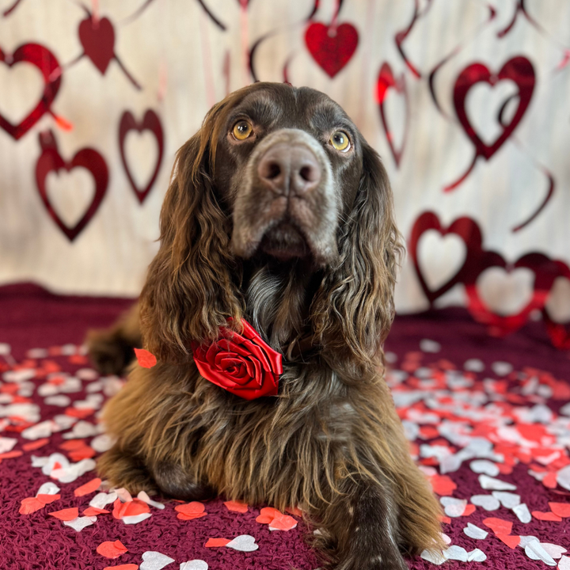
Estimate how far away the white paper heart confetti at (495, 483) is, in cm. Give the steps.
Edge pixels: (478, 476), (515, 489)
Actual size ≈ 3.6 cm
Size in pixels = √((515 − 478)² + (489 − 476)²) = 39 px
Focal length ≈ 560 px
Distance from the camera = focal length × actual size ÷ size in pixels = 560 × 3.6 ÷ 39 = 51.7 cm
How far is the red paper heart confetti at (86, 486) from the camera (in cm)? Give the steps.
Edge pixels: (74, 495), (101, 480)
Actual size ≈ 2.5 cm
Size in pixels = √((101 − 74)² + (495 − 480)²) = 31 px
Distance from the camera = focal length × actual size ÷ size in pixels = 560 × 2.5 ÷ 31 = 45.2 cm
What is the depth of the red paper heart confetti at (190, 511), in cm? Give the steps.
Edge pixels: (176, 515), (205, 508)
Actual size ≈ 2.3 cm
Size in pixels = √((205 − 176)² + (515 − 508)²) = 30 px
Distance from the camera = focal length × actual size ÷ size in pixels = 560 × 2.3 ÷ 30 = 42.9 cm
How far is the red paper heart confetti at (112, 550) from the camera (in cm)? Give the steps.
Edge pixels: (96, 549), (127, 549)
Actual size ≈ 2.1 cm
Size in pixels = 127 − 96 = 31 px
Distance from the camera = focal length × actual size ÷ size in pixels = 560 × 2.1 ÷ 31 = 37.9 cm
